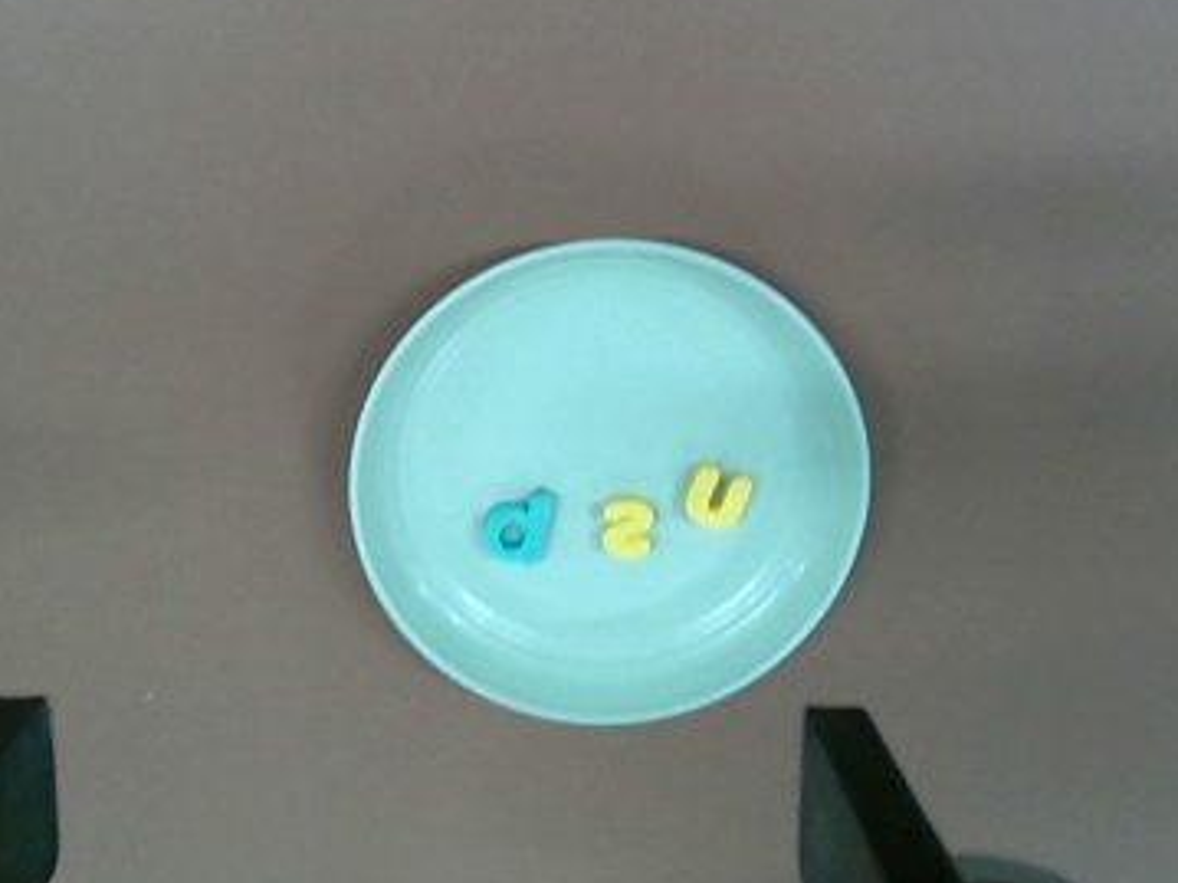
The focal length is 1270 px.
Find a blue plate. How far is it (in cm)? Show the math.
Pixel: (569, 428)
Endpoints: (352, 482), (867, 482)
Size in pixels = 867 - 352 = 515 px
Real size ≈ 19.6 cm
Depth = focal length · real size / size in pixels = 1270 · 19.6 / 515 = 48.3 cm
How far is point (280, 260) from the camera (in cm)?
48.6
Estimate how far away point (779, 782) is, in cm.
54.1
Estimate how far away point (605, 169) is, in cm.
47.9
